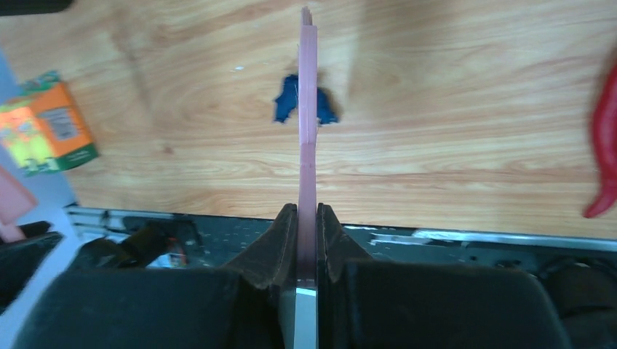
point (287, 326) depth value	0.062 metres.
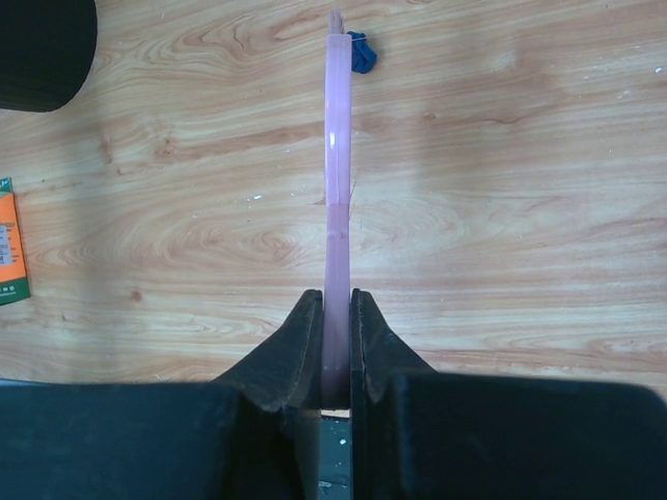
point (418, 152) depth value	0.368 metres.
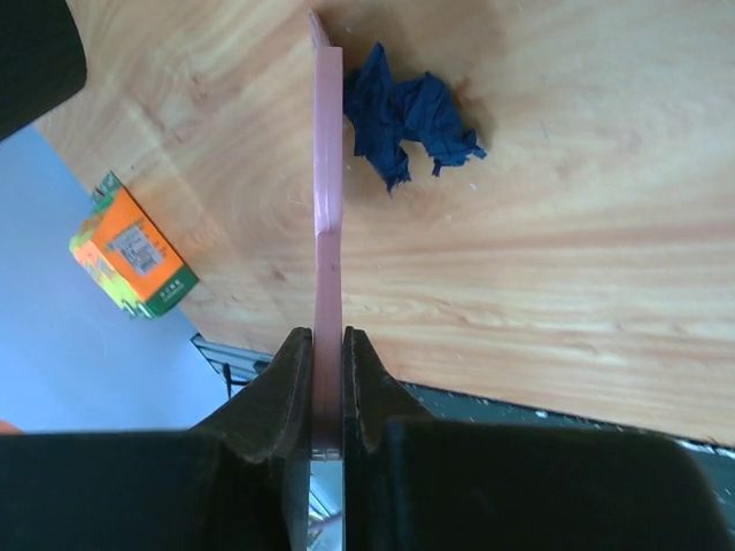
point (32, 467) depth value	0.031 metres.
